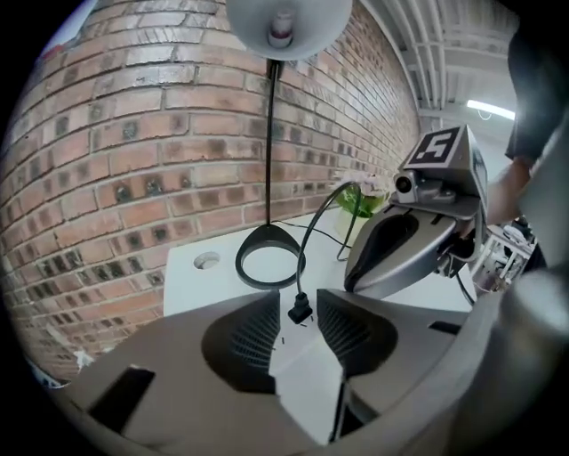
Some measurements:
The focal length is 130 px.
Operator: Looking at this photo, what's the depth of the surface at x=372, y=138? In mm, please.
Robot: 669
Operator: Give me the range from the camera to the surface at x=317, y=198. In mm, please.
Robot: 535
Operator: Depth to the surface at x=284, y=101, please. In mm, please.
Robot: 302
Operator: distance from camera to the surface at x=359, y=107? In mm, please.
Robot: 498
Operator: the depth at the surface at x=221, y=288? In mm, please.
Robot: 192
